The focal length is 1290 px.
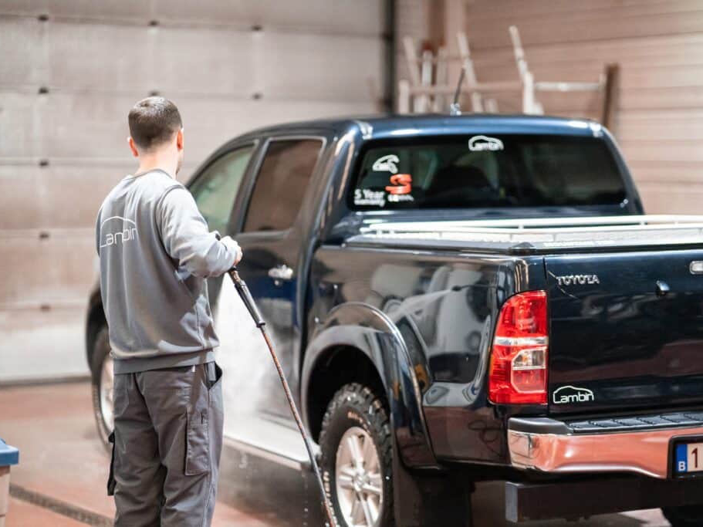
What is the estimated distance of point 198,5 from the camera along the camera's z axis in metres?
11.1

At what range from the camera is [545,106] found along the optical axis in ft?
33.8

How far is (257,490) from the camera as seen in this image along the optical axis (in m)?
6.71

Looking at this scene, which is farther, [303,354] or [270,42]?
[270,42]

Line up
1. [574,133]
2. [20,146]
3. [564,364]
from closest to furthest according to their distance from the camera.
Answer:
1. [564,364]
2. [574,133]
3. [20,146]

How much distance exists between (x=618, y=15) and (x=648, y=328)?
5.61 meters

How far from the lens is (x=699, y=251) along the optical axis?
15.2 feet

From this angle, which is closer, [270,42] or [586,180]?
[586,180]

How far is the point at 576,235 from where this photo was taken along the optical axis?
484 cm

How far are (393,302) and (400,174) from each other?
1.13 meters

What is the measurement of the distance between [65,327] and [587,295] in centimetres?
702

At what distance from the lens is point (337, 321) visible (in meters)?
5.38

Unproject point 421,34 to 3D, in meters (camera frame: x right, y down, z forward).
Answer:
(0.65, -2.11, 11.88)

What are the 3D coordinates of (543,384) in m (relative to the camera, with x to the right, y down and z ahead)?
(0.65, 0.41, 4.38)

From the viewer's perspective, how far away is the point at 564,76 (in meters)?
10.1

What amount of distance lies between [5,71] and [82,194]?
1167 mm

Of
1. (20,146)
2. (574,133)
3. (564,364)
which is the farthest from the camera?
(20,146)

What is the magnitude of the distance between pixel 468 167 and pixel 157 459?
253 centimetres

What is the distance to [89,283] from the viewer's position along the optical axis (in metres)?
10.8

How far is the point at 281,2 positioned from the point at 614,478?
7.67m

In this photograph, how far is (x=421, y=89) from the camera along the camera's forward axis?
36.8 ft

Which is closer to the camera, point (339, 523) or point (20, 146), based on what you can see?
point (339, 523)

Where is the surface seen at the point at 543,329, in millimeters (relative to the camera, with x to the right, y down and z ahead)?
(653, 223, 4375)
